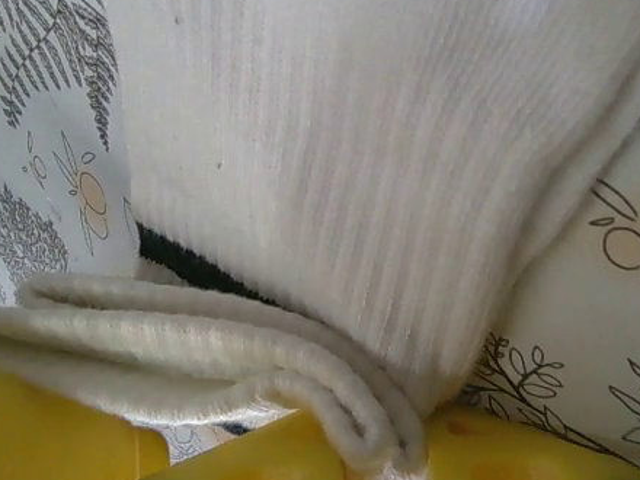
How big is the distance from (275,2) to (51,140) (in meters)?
0.086

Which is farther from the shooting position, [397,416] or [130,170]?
[130,170]

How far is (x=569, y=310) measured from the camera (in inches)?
2.68

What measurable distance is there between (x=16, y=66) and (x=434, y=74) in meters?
0.114

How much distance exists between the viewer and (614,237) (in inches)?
2.39

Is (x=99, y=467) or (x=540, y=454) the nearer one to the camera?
(x=540, y=454)

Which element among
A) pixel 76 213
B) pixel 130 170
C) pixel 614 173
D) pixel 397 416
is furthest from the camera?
pixel 76 213

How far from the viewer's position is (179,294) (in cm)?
9.8

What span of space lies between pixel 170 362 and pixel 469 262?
5.1 centimetres

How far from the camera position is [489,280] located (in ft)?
0.242

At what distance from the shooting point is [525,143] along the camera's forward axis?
6.4 cm

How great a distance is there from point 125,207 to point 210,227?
0.036 metres

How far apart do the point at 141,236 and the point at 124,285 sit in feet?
0.057

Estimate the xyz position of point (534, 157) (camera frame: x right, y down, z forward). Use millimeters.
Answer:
(25, -10, 64)

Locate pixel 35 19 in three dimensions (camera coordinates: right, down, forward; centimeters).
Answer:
(-6.1, -4.8, 12.6)

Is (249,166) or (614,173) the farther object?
(249,166)

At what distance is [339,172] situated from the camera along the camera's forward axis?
8.2 cm

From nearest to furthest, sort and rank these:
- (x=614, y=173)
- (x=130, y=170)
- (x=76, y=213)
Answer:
(x=614, y=173) → (x=130, y=170) → (x=76, y=213)

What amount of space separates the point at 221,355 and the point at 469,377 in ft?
0.123

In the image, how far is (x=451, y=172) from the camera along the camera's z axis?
0.072 m

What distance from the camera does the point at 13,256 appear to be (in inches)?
7.61

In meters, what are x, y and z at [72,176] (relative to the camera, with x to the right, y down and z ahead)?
(-0.060, -0.015, 0.143)

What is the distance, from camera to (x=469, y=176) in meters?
0.070
